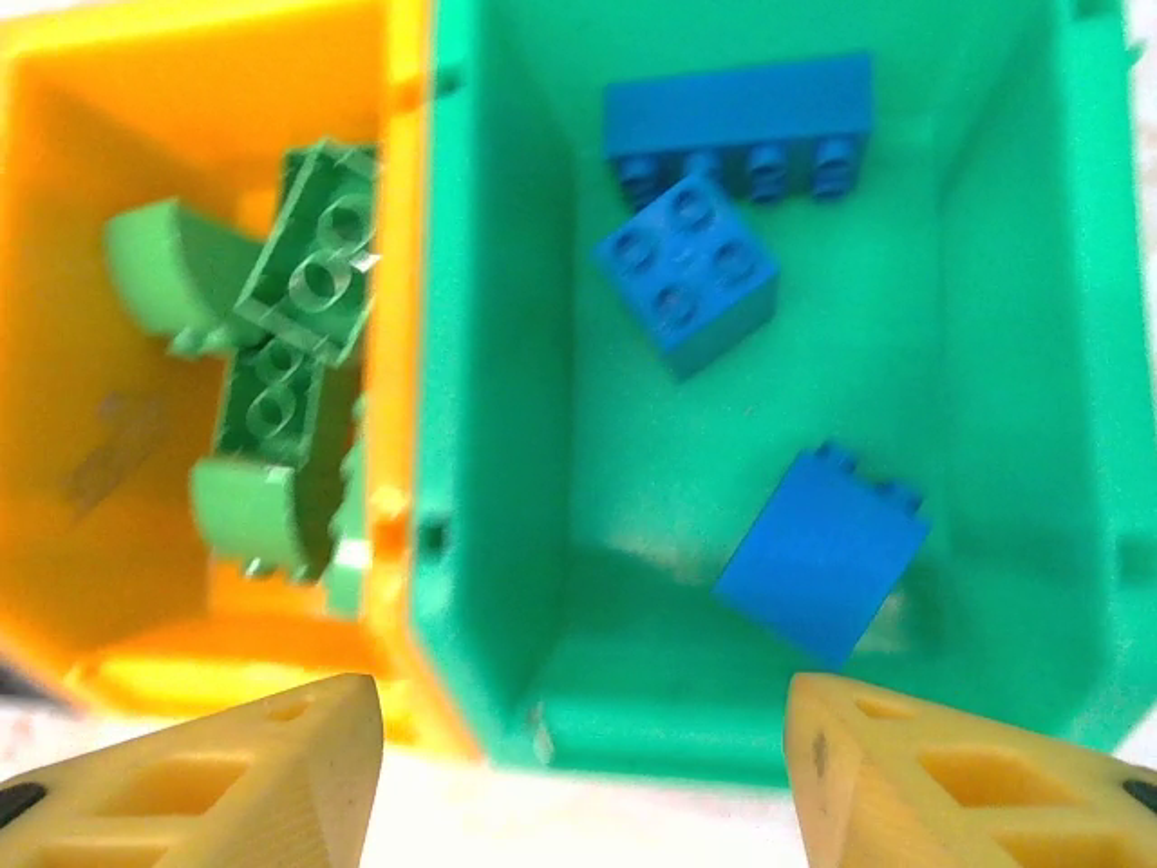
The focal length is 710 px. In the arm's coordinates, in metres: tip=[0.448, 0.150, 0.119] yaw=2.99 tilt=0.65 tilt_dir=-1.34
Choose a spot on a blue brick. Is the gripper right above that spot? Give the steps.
Blue brick: pixel (834, 541)
Going straight down, the gripper lands at: (685, 626)
Error right in the image ≈ 0.037 m
Error up in the image ≈ 0.022 m
Image right, in the arm's axes = (cos(yaw), sin(yaw)) = (cos(2.99), sin(2.99)) = (-0.989, 0.151)
Image up, in the arm's axes = (-sin(yaw), cos(yaw)) = (-0.151, -0.989)
Move = error right × image right + error up × image up = 0.037 × (-0.989, 0.151) + 0.022 × (-0.151, -0.989) = (-0.040, -0.016) m
Target = tip + move = (0.448, 0.150) + (-0.040, -0.016) = (0.408, 0.134) m
Distance to move = √((-0.040)² + (-0.016)²) = 0.043 m
Lined up (within 0.02 m)? 0.043 ≥ 0.02, so no
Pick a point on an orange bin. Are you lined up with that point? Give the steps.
Orange bin: pixel (141, 100)
Going straight down, the gripper lands at: (685, 626)
Error right in the image ≈ -0.130 m
Error up in the image ≈ 0.139 m
Image right, in the arm's axes = (cos(yaw), sin(yaw)) = (cos(2.99), sin(2.99)) = (-0.989, 0.151)
Image up, in the arm's axes = (-sin(yaw), cos(yaw)) = (-0.151, -0.989)
Move = error right × image right + error up × image up = -0.130 × (-0.989, 0.151) + 0.139 × (-0.151, -0.989) = (0.108, -0.157) m
Target = tip + move = (0.448, 0.150) + (0.108, -0.157) = (0.556, -0.007) m
Distance to move = √(0.108² + (-0.157)²) = 0.191 m
Lined up (within 0.02 m)? 0.191 ≥ 0.02, so no
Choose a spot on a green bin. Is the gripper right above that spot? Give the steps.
Green bin: pixel (953, 335)
Going straight down, the gripper lands at: (685, 626)
Error right in the image ≈ 0.069 m
Error up in the image ≈ 0.071 m
Image right, in the arm's axes = (cos(yaw), sin(yaw)) = (cos(2.99), sin(2.99)) = (-0.989, 0.151)
Image up, in the arm's axes = (-sin(yaw), cos(yaw)) = (-0.151, -0.989)
Move = error right × image right + error up × image up = 0.069 × (-0.989, 0.151) + 0.071 × (-0.151, -0.989) = (-0.079, -0.060) m
Target = tip + move = (0.448, 0.150) + (-0.079, -0.060) = (0.369, 0.090) m
Distance to move = √((-0.079)² + (-0.060)²) = 0.099 m
Lined up (within 0.02 m)? 0.099 ≥ 0.02, so no
